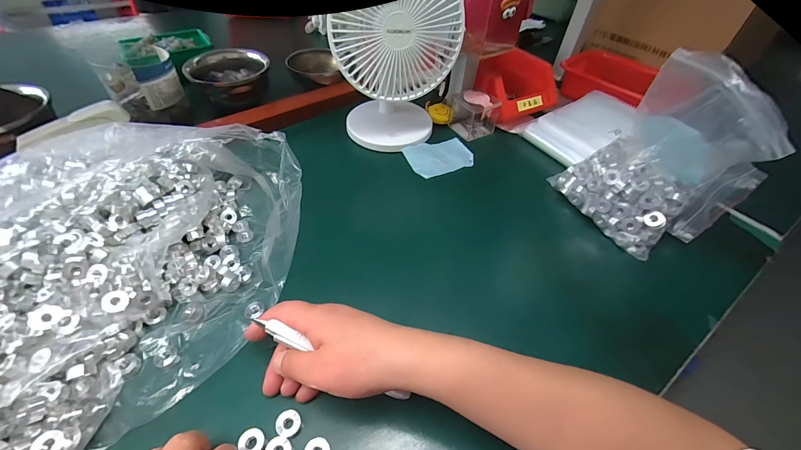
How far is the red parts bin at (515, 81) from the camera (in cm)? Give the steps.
Edge pixels: (473, 89), (549, 63)
Real size ≈ 13.1 cm
Apparent size = sqrt((549 - 473)^2 + (89 - 63)^2) = 80 px
Focal length ≈ 340 px
Depth = focal length * real size / apparent size = 340 * 13.1 / 80 = 55.7 cm
